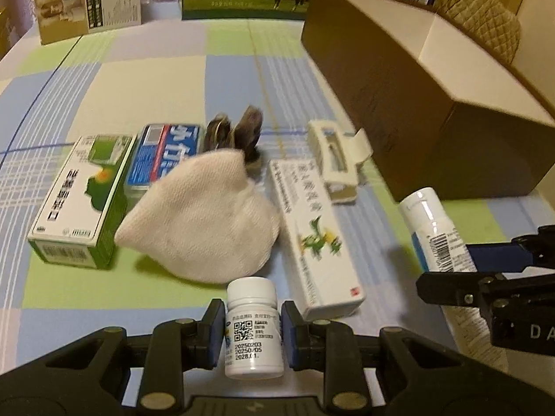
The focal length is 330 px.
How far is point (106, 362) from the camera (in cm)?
7.3
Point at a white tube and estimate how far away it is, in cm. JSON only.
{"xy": [440, 249], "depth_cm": 17.4}
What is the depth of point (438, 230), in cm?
17.8
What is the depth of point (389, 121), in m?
0.275
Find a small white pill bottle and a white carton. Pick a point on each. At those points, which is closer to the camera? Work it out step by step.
Small white pill bottle: pixel (252, 328), depth ≈ 13.8 cm
White carton: pixel (323, 281), depth ≈ 19.9 cm
Depths: 13.8 < 19.9
Closer: small white pill bottle
